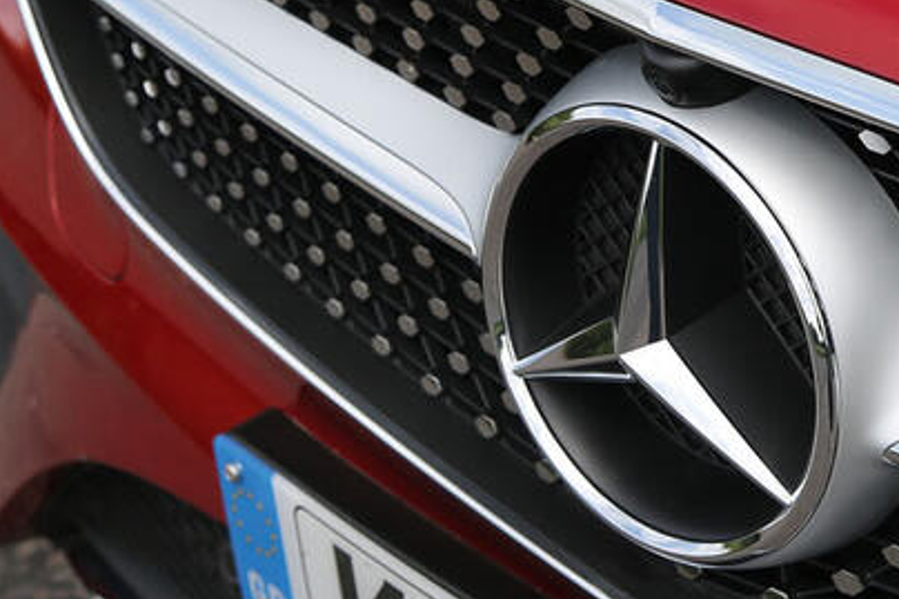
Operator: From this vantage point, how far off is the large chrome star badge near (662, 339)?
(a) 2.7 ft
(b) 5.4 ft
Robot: b
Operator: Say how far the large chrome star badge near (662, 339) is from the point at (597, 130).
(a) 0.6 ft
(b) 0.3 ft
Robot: b
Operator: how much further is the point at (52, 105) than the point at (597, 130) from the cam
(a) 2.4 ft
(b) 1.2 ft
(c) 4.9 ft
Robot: b
